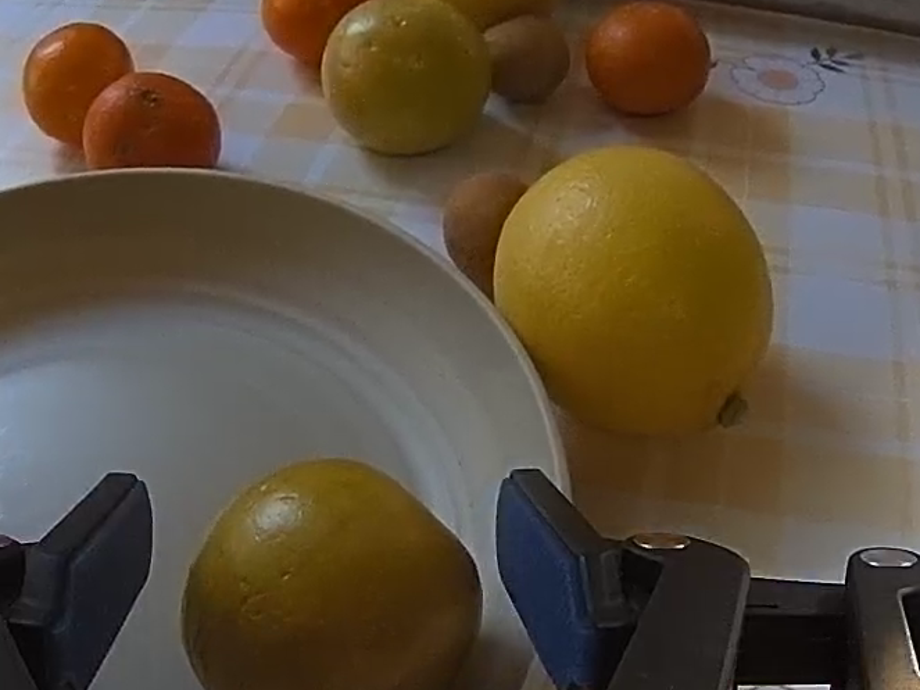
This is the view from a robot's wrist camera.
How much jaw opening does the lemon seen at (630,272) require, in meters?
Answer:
0.049
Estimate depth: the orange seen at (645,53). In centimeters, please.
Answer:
28.5
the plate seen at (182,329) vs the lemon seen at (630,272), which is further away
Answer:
plate
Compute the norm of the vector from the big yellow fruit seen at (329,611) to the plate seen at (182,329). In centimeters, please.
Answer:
12.3
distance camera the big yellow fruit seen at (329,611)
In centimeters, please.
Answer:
12.7
